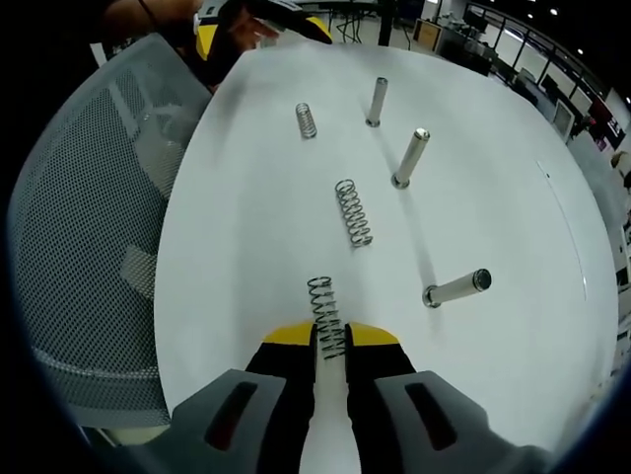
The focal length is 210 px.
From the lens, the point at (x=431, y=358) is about 0.111 m away.
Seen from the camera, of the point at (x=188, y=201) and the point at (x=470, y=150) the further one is the point at (x=470, y=150).
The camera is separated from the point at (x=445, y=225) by 0.156 m.
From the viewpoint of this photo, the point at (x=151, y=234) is 0.161 m away.
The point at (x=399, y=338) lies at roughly 0.119 m from the camera.
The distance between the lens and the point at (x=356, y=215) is 0.154 m.
